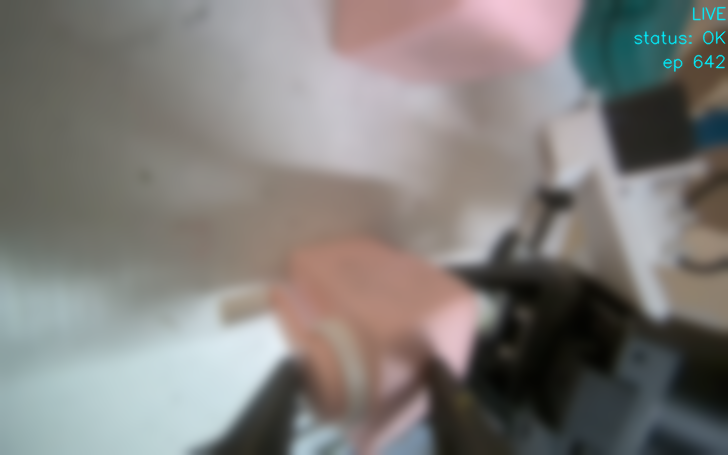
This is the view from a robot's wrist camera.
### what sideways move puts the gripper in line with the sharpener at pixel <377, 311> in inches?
right: 0.2 in

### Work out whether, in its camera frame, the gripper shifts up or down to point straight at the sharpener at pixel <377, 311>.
up

